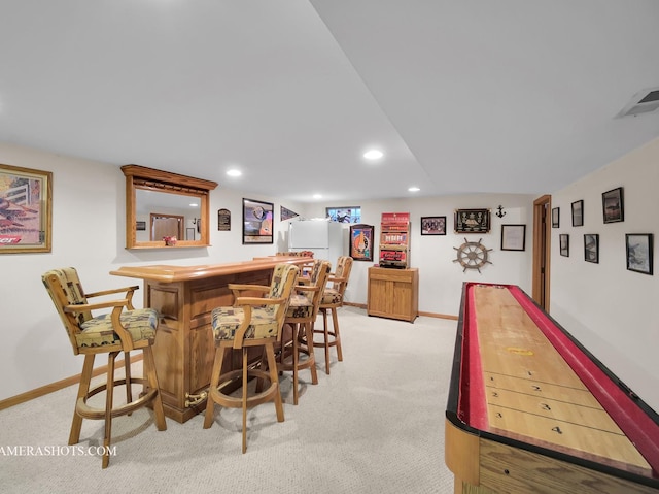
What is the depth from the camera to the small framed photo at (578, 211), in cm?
266.0
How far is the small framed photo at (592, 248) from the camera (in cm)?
234.8
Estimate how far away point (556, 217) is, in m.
3.373
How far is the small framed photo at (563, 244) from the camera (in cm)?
301.4
